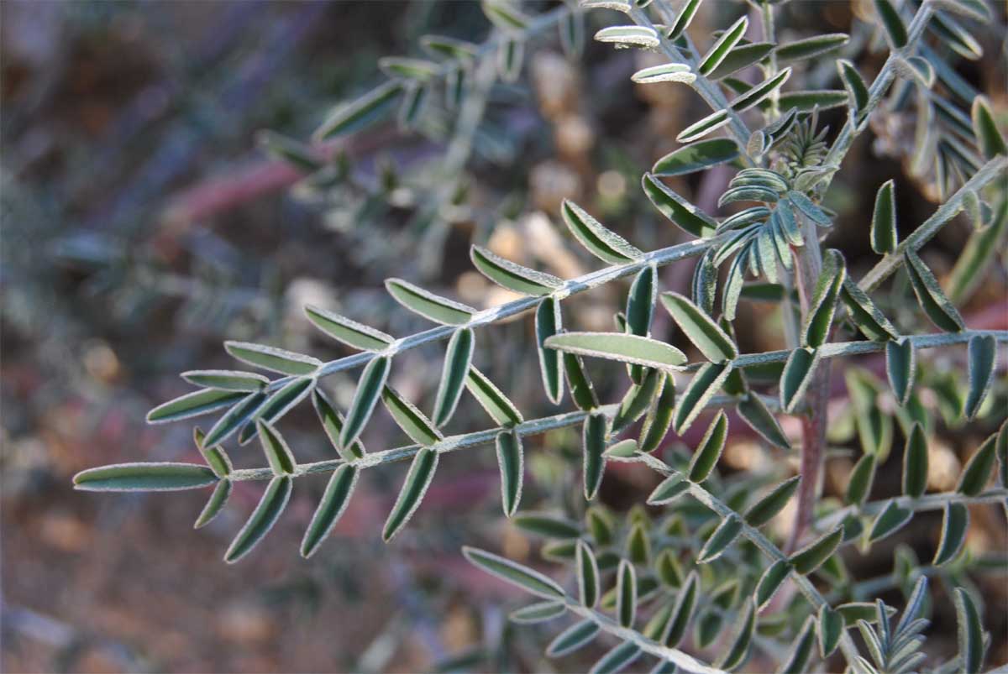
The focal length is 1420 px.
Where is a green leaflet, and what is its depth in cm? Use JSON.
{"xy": [619, 348], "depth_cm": 14.3}
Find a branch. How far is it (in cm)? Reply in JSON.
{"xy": [755, 541], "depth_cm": 15.6}
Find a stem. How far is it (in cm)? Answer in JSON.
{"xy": [813, 394], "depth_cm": 15.8}
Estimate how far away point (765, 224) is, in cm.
14.1
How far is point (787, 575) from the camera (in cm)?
15.7
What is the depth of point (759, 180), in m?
0.140
